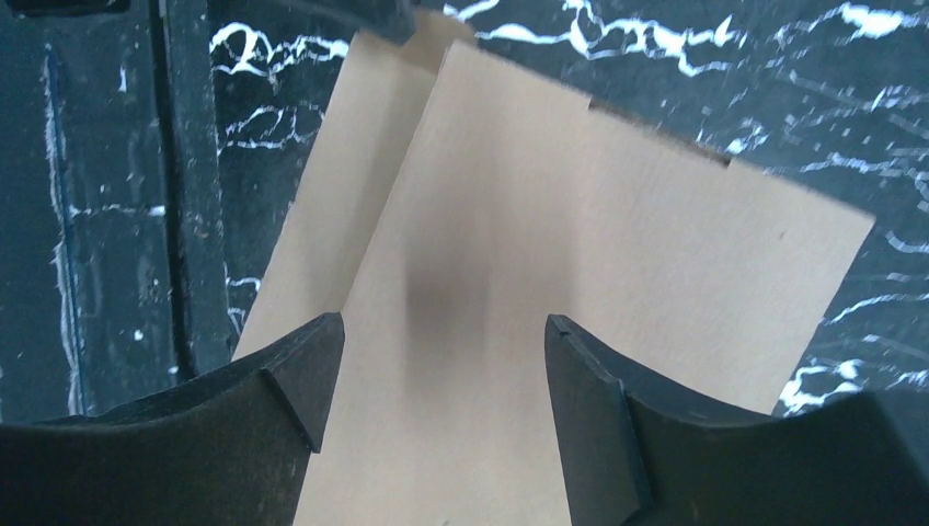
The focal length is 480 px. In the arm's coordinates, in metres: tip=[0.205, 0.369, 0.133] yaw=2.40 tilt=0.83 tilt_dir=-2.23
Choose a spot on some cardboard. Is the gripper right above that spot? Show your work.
Cardboard: at (569, 216)
Going straight down, the gripper lands at: (456, 304)
Error right in the image ≈ 0.046 m
Error up in the image ≈ 0.035 m
Image right, in the arm's axes = (cos(yaw), sin(yaw)) = (cos(2.40), sin(2.40)) = (-0.737, 0.675)
Image up, in the arm's axes = (-sin(yaw), cos(yaw)) = (-0.675, -0.737)
Move = error right × image right + error up × image up = 0.046 × (-0.737, 0.675) + 0.035 × (-0.675, -0.737) = (-0.058, 0.005) m
Goal = tip + move = (0.205, 0.369) + (-0.058, 0.005) = (0.147, 0.374) m
Length of the move = √((-0.058)² + 0.005²) = 0.058 m
Lined up (within 0.02 m)? 0.058 ≥ 0.02, so no
